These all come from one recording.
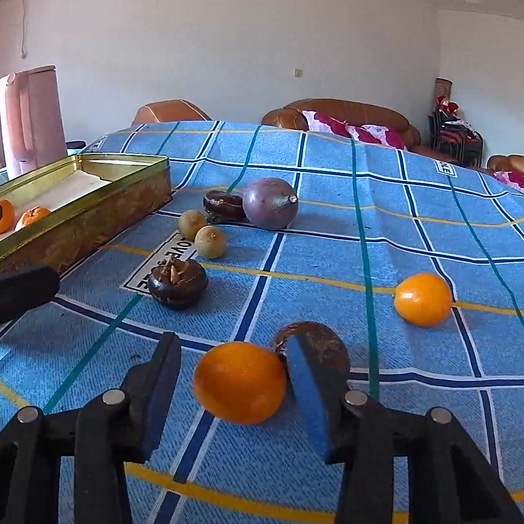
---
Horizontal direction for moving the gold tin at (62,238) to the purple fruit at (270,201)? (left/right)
right

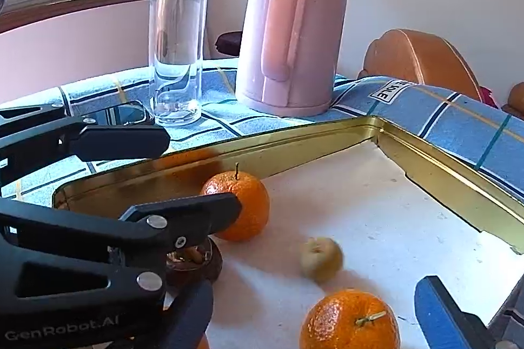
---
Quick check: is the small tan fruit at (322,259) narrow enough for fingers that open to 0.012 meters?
No.

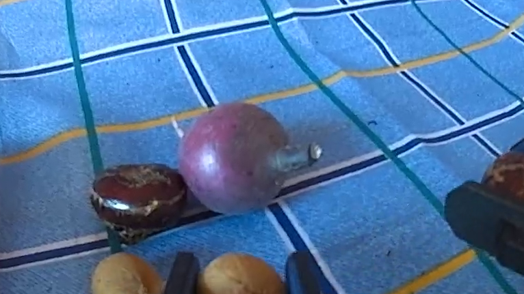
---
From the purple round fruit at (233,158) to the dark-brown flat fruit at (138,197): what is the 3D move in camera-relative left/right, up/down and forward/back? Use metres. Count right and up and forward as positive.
[-0.039, -0.016, -0.004]

